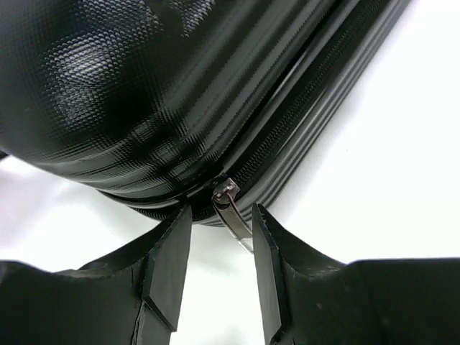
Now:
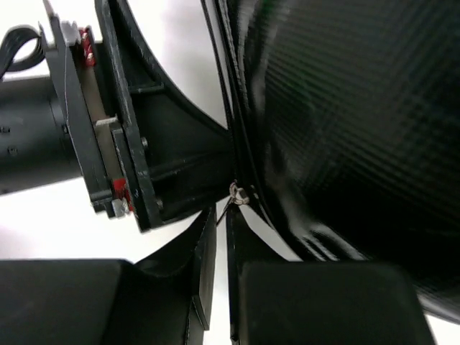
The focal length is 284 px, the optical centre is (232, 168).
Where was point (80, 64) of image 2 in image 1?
out of view
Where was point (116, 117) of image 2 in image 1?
out of view
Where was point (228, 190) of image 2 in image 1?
moved
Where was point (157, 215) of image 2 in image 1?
moved
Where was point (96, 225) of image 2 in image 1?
[14, 238]
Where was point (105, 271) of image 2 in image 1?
on the gripper
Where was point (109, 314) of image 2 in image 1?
on the gripper
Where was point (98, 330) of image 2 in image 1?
on the gripper
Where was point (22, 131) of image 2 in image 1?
out of view
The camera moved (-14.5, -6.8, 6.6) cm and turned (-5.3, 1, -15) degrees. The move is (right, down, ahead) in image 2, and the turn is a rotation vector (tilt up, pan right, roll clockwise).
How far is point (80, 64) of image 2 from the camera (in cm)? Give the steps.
Same point in image 1: out of view, so can't triangulate
Depth ≈ 12.4 cm
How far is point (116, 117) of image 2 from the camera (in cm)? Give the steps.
Same point in image 1: out of view, so can't triangulate
Depth ≈ 12.9 cm
